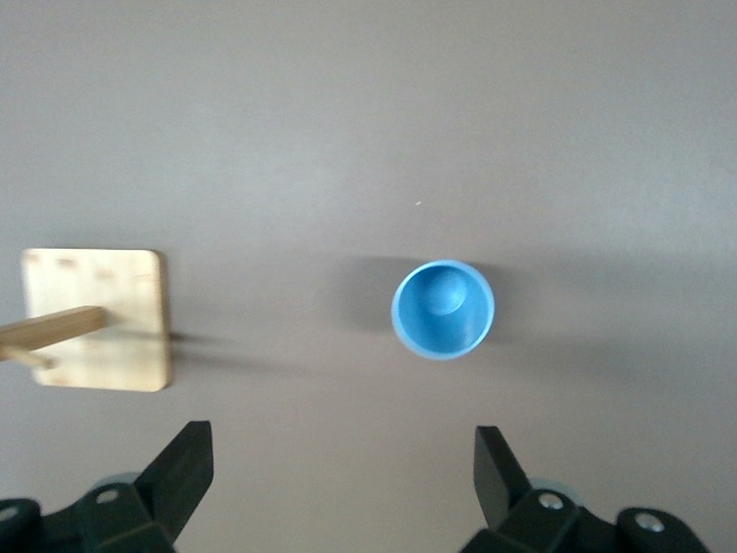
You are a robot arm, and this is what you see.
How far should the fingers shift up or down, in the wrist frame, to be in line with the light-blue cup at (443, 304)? Up by 1.3 cm
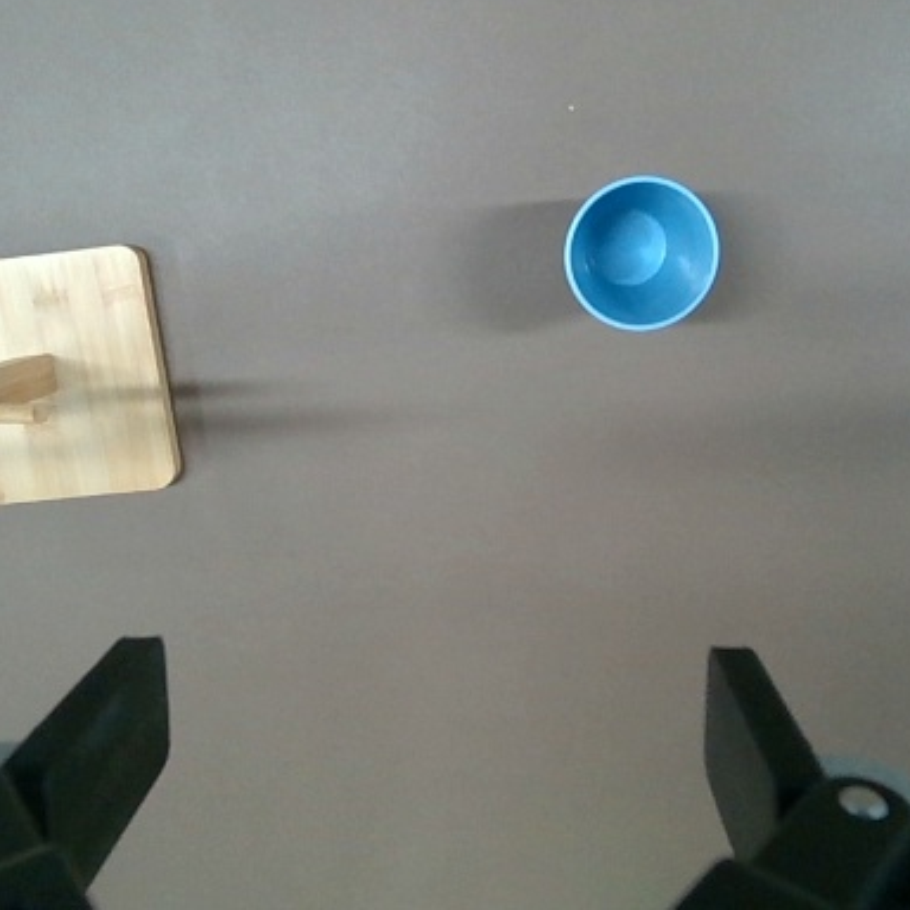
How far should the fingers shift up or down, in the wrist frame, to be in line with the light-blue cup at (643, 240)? Up by 9.5 cm
